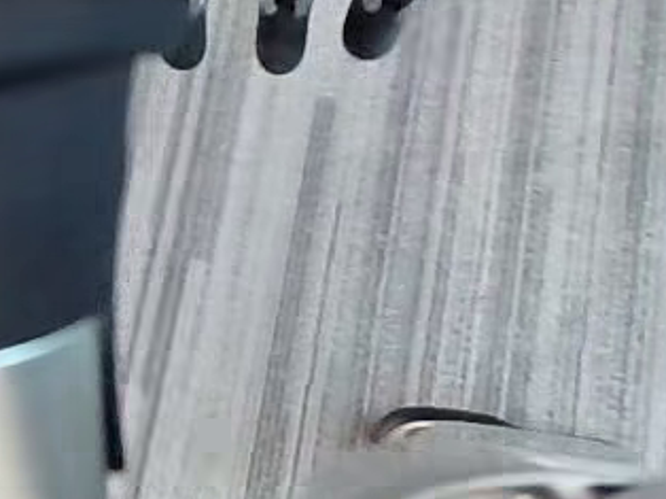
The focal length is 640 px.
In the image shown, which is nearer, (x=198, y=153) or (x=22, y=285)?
(x=22, y=285)

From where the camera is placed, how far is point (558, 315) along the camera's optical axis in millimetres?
538

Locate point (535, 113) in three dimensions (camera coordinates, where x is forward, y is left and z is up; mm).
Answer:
(564, -158, 111)

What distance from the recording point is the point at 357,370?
21.40 inches

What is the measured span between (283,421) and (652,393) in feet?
0.86

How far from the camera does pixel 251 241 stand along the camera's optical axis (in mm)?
571

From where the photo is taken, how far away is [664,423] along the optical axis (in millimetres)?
518

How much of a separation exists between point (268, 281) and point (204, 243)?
0.07 metres

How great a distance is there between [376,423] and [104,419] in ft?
1.62

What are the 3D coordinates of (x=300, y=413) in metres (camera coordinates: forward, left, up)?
(0.541, 0.028, -0.132)

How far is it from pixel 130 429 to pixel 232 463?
95 mm

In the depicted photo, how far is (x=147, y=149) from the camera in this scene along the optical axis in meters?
0.60

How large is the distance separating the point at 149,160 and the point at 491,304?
322 millimetres

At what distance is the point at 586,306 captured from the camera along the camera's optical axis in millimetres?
537

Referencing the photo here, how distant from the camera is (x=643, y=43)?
0.56 m

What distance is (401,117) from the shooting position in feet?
1.89

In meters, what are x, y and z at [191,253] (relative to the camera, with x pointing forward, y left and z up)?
(0.575, 0.127, -0.005)

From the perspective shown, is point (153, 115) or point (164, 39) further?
point (153, 115)

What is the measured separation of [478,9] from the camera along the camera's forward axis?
58.3 centimetres

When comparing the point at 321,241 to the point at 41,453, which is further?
the point at 321,241

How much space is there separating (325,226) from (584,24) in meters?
0.26
